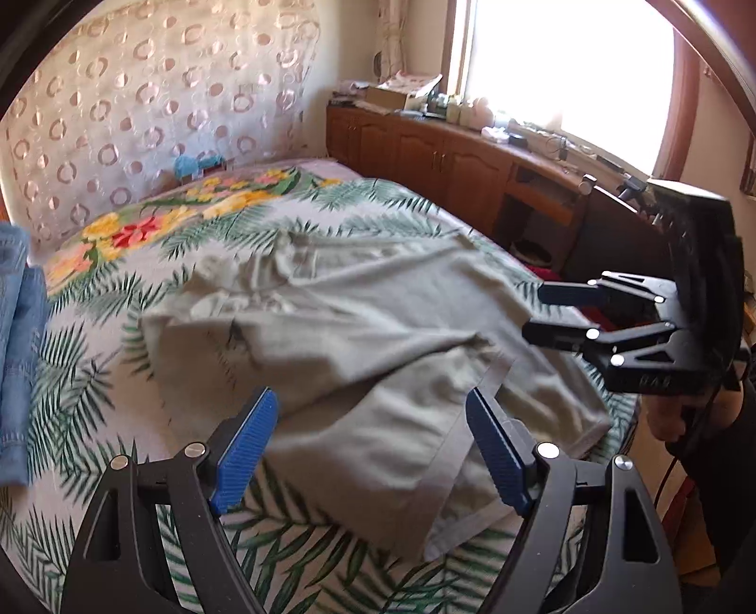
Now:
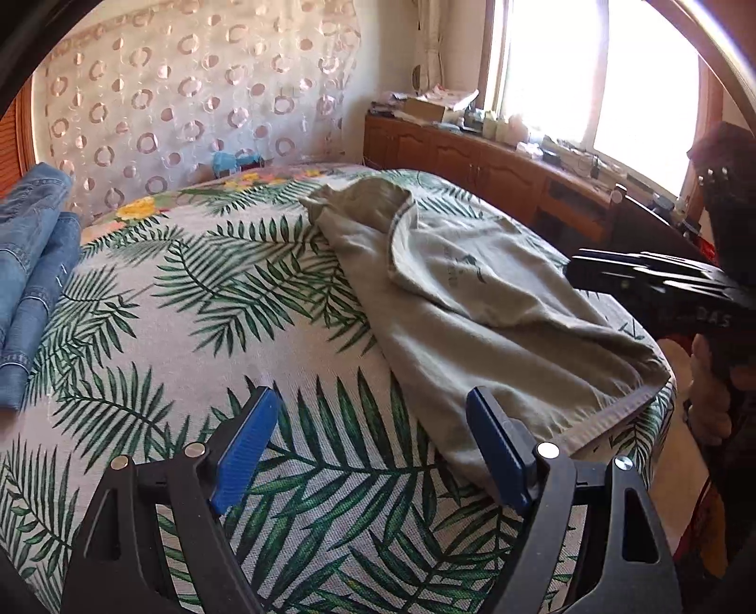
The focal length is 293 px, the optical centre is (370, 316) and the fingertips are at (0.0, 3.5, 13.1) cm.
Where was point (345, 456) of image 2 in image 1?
[308, 514]
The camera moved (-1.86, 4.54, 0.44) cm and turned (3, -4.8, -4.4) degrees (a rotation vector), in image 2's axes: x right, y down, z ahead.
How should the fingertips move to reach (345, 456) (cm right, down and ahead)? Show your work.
In image 1: (308, 514)
Lens distortion: too large to triangulate
Estimated depth ≈ 11.6 cm
Right of the camera ≈ -1.1 cm
Down from the camera ≈ 6.1 cm
Offset = (right, down, depth) - fingertips = (-1.1, 6.1, 11.6) - (0.0, 3.5, 13.1) = (-1.1, 2.6, -1.5) cm
Between the fingers? no
